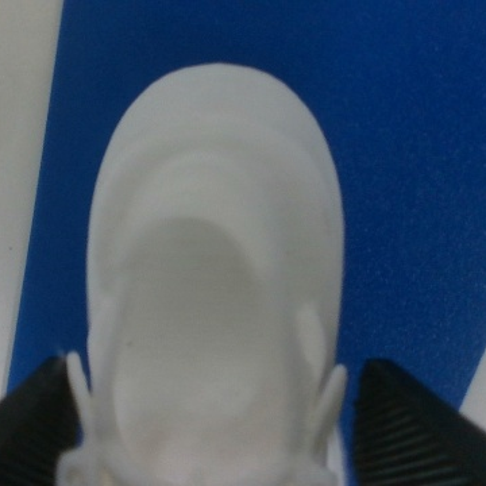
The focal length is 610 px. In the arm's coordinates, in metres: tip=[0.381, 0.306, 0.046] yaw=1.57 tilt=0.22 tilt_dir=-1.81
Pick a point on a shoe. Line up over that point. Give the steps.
Shoe: pixel (212, 270)
Where the gripper would land: (228, 356)
Gap right in the picture ~ -0.005 m
Gap up in the picture ~ 0.018 m
Picture right, in the arm's axes = (cos(yaw), sin(yaw)) = (cos(1.57), sin(1.57)) = (0.001, 1.000)
Picture up, in the arm's axes = (-sin(yaw), cos(yaw)) = (-1.000, 0.001)
Move = gap right * picture right + gap up * picture up = -0.005 * (0.001, 1.000) + 0.018 * (-1.000, 0.001) = (-0.018, -0.005) m
Goal = tip + move = (0.381, 0.306) + (-0.018, -0.005) = (0.363, 0.301) m
Distance to move = sqrt((-0.018)**2 + (-0.005)**2) = 0.019 m
Already lined up (within 0.02 m)? 0.019 < 0.02, so yes
